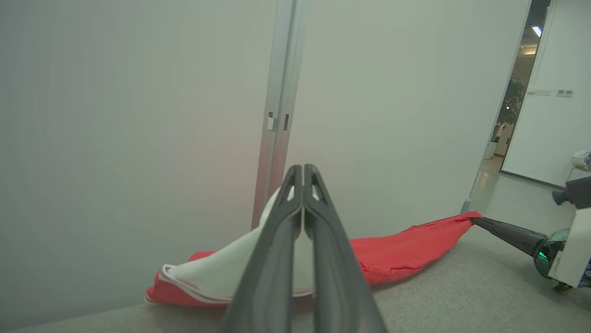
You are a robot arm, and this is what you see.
Depth of the grey table at (461, 296) minus depth of the spot at (274, 254) (metres)? Just the number.
0.163
How far is the garment at (406, 250) from where the picture was taken (metres)? Just the number.
0.294
what depth is the aluminium post at (277, 116) at
Report lengths in metres. Just the number.
0.478
How long would a straight line from the grey table at (461, 296) to the spot at (469, 286) be (metres)? Just the number.
0.031
Which is closer to where the photo was taken from, the spot at (192, 121) or the spot at (402, 318)?
spot at (402, 318)
What distance is the spot at (296, 91) from the camera at (metres)? Just the number.
0.489
